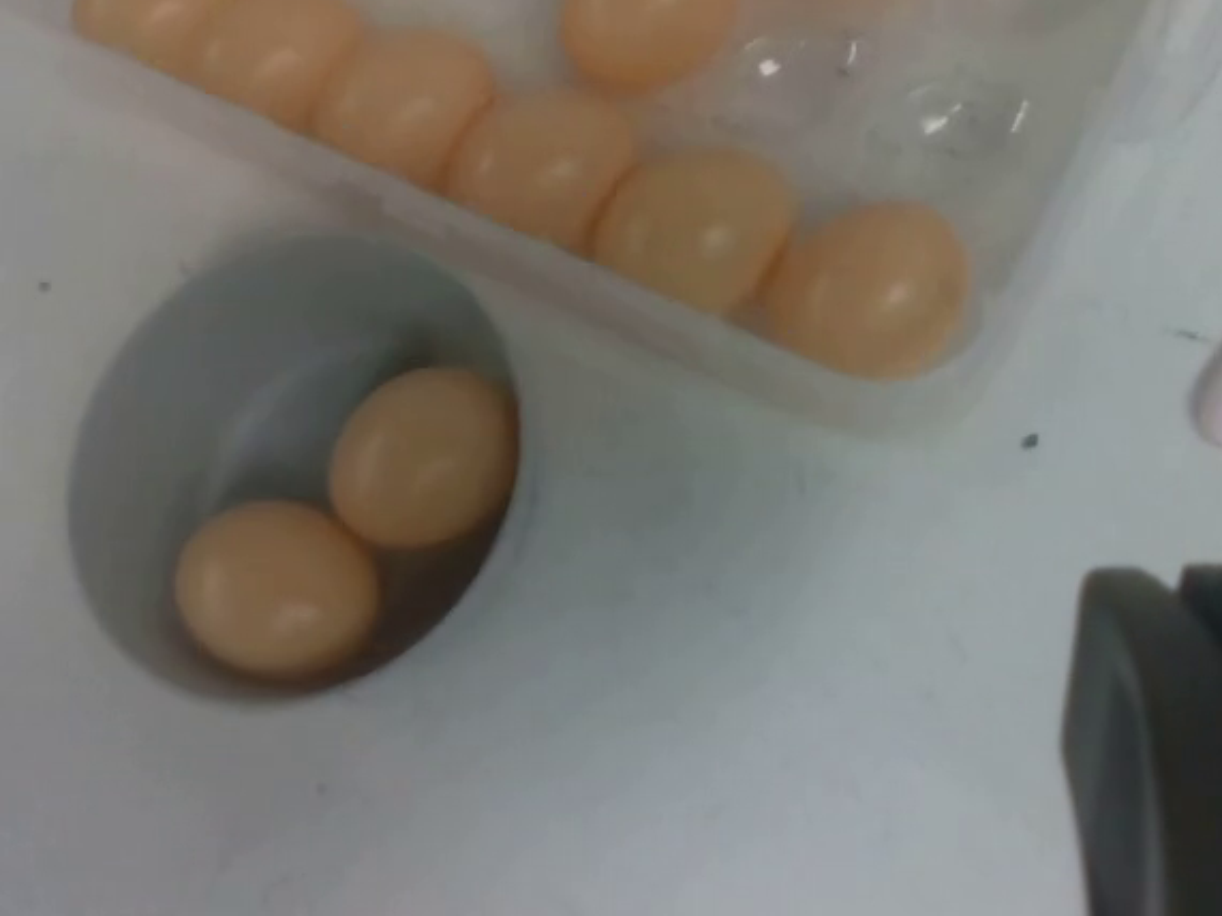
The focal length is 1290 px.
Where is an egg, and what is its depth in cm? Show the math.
Pixel: (649, 7)
Endpoints: (566, 1), (735, 1)
Apparent size = 735 - 566 = 169 px
Real size: about 4.8 cm
Distance from the camera = focal length * real size / apparent size = 1290 * 4.8 / 169 = 36.6 cm
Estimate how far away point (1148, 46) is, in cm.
35.0
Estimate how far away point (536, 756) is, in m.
0.338
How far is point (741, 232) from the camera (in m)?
0.331
